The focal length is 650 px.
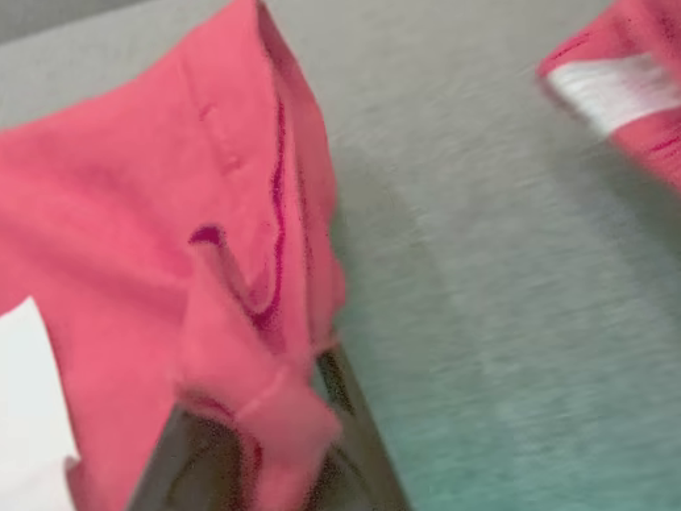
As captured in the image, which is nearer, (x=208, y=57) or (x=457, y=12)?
(x=208, y=57)

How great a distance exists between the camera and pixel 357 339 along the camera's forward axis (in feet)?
0.429

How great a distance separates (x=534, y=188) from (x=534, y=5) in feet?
0.275

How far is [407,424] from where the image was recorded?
11.9cm

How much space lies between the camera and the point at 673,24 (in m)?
0.123

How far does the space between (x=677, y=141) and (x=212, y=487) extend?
0.323 feet

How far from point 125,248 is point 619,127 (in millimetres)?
93

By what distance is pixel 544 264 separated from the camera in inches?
5.50

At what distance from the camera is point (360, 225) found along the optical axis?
5.93 inches

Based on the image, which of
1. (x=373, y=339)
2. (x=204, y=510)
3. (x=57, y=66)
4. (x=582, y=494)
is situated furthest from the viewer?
(x=57, y=66)

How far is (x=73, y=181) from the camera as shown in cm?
12.2

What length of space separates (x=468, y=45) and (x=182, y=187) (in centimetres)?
11.9

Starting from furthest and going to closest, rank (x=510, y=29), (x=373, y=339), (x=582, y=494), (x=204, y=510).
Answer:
(x=510, y=29) → (x=373, y=339) → (x=582, y=494) → (x=204, y=510)

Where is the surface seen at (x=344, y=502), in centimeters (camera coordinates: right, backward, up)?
(0.0, -6.7, -2.6)

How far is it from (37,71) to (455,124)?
0.496 ft

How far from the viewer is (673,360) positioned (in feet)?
0.409

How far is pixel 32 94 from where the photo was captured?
0.692 ft

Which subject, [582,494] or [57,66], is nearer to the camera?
[582,494]

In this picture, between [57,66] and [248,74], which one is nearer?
[248,74]

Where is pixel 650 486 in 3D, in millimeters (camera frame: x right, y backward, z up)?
(50, -111, -38)

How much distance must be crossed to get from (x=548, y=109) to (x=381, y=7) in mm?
76

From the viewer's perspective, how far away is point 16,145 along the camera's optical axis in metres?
0.130

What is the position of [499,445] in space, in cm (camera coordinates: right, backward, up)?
(2.7, -11.6, -3.3)
